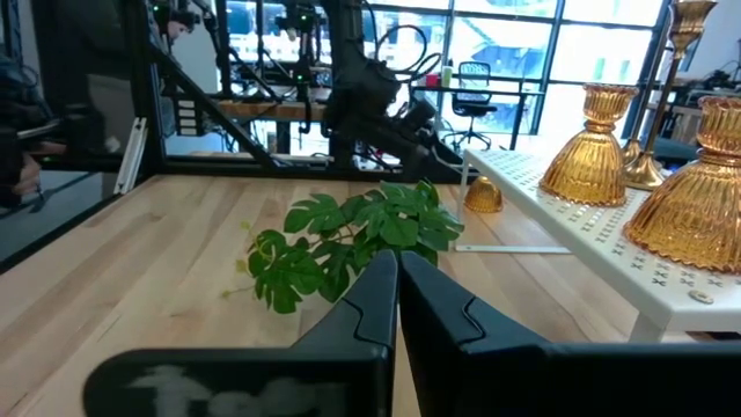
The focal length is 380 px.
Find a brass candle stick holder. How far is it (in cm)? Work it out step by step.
Location: (582, 178)
Edge pixels: (581, 203), (594, 84)
Apparent size = sqrt((594 - 581)^2 + (203 - 84)^2) = 120 px
Actual size: about 9.7 cm
Distance from the camera = focal length * actual size / apparent size = 380 * 9.7 / 120 = 30.7 cm
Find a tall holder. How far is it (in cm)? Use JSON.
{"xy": [692, 22], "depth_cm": 30.8}
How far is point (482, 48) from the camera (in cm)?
336.8
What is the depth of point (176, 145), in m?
0.75
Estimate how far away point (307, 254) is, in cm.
29.8
